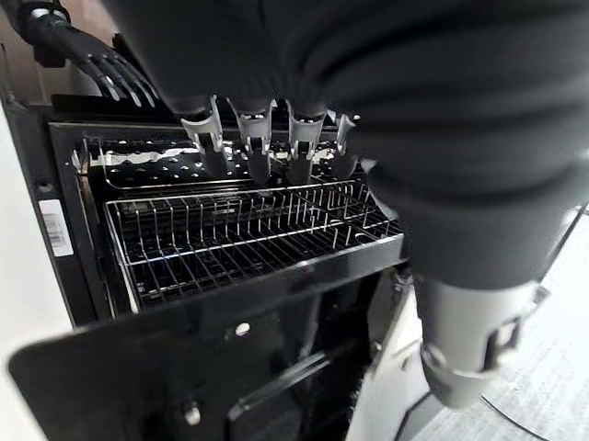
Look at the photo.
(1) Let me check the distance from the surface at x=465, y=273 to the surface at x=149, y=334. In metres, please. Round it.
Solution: Roughly 0.13 metres.
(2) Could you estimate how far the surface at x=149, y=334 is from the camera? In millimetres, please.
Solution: Depth: 127 millimetres.
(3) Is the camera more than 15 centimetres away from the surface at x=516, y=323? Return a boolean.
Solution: false
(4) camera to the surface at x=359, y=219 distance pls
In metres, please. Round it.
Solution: That's 0.60 metres.
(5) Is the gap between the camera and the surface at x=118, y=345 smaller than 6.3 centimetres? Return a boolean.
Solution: false
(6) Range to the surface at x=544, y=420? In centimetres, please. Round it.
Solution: 72 centimetres or so.
